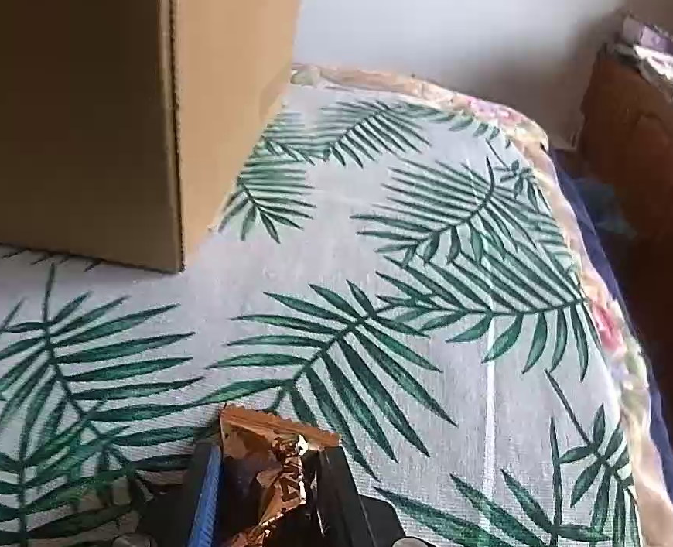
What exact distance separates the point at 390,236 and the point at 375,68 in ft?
6.338

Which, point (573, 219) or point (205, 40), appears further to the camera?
point (573, 219)

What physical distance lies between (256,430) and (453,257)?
0.134m

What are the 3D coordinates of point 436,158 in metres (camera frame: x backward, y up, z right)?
(-0.295, 0.073, 0.065)

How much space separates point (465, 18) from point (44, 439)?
206.5 cm

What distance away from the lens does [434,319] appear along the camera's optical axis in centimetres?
18.3

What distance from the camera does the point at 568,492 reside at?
0.132m

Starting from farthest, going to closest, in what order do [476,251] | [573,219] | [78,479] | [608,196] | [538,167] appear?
1. [608,196]
2. [538,167]
3. [573,219]
4. [476,251]
5. [78,479]

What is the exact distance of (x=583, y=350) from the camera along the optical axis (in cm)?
18.3

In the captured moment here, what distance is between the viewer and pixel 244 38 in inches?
7.54

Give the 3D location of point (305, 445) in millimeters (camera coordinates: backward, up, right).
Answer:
(-112, -42, -7)

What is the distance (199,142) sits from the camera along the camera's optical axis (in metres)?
0.163

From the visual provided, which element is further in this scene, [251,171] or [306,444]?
[251,171]

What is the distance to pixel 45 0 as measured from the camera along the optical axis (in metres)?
0.105

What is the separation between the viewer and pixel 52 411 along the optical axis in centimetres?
12.4

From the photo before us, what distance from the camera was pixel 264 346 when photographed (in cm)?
15.9

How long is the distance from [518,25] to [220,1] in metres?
2.006
